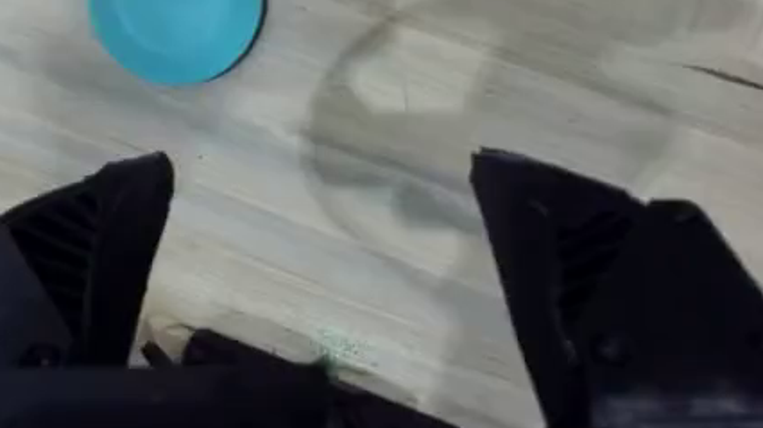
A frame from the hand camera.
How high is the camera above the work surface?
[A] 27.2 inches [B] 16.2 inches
B

